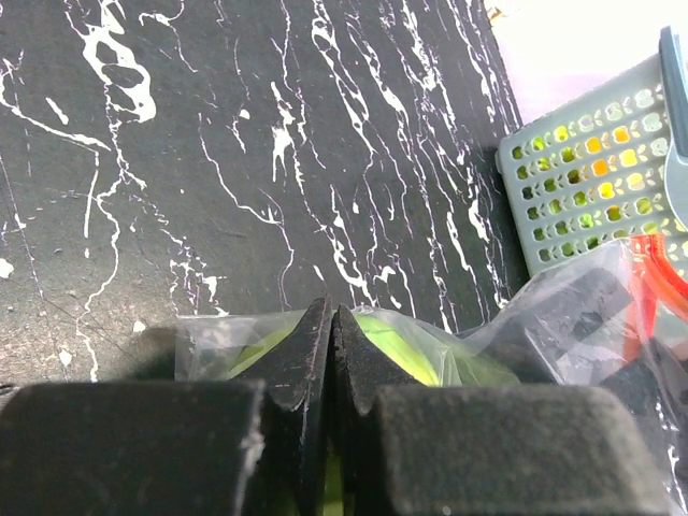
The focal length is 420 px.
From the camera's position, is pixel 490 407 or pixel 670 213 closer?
pixel 490 407

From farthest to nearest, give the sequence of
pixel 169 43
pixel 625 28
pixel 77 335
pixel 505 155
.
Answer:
pixel 625 28
pixel 505 155
pixel 169 43
pixel 77 335

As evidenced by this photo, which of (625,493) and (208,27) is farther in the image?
(208,27)

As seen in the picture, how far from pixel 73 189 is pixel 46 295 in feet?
0.135

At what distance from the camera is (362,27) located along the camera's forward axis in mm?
335

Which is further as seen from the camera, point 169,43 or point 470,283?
point 470,283

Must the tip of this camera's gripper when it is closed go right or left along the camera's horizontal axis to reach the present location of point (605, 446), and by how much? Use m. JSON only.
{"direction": "right", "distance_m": 0.022}

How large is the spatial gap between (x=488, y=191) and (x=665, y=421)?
0.301 metres

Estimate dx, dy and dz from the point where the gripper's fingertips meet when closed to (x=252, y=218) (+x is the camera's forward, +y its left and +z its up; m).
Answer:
(0.065, 0.041, 0.040)

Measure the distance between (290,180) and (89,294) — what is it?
0.123 metres

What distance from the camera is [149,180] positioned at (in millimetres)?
180

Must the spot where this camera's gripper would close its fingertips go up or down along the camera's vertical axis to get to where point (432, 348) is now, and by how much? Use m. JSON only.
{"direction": "down", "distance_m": 0.024}

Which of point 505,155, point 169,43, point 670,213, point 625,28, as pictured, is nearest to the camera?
point 169,43

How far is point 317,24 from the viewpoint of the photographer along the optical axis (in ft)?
0.964

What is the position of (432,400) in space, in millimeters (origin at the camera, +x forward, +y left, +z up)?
(33, -8, -11)

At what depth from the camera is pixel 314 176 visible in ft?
0.833

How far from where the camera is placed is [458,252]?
1.179ft

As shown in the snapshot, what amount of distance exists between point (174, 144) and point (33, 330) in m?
0.098

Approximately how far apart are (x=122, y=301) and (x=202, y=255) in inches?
1.60

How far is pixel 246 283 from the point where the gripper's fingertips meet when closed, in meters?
0.068

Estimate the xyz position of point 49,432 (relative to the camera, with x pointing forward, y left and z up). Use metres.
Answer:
(0.031, 0.022, -0.013)

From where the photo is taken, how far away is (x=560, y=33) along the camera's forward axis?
0.598 m

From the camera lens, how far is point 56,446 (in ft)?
0.100

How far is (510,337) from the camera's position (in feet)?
0.668

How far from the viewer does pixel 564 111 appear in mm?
402

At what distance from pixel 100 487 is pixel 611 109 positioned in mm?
453

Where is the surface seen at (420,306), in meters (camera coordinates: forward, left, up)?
(0.301, -0.060, -0.033)
